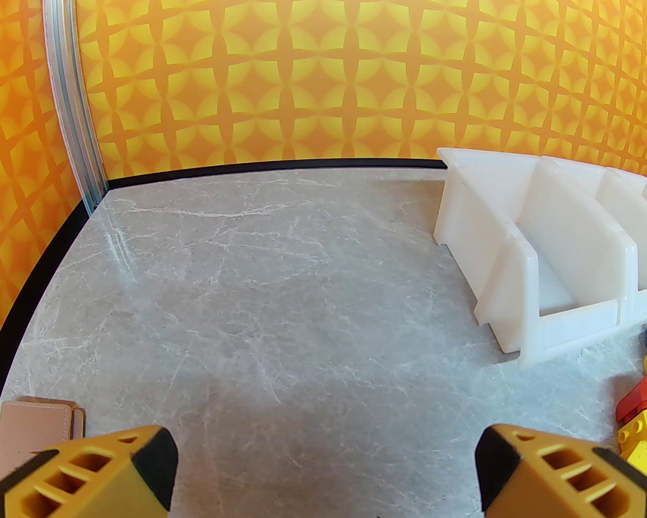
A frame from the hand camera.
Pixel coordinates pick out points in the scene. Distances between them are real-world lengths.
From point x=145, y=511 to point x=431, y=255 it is 278 millimetres.
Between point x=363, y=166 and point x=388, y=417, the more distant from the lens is point x=363, y=166.
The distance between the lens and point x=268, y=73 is 369 millimetres.
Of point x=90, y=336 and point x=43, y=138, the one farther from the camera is point x=43, y=138.
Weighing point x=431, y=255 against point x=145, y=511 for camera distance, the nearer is point x=145, y=511.
